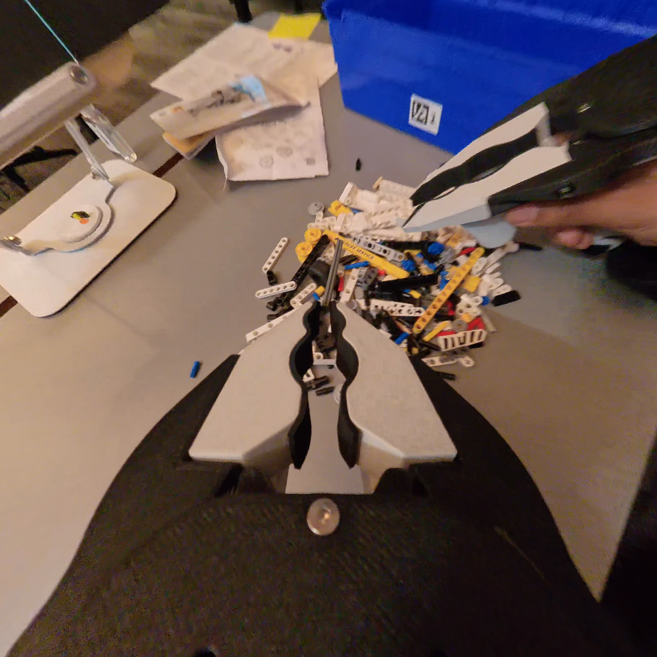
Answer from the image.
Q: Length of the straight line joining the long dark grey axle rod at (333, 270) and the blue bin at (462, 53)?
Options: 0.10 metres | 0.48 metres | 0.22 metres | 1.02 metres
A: 0.22 metres
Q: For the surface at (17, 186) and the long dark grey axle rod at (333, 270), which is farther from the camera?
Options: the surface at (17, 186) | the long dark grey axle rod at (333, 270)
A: the surface at (17, 186)
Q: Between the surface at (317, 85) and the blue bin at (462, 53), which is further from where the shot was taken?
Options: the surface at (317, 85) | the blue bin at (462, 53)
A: the surface at (317, 85)
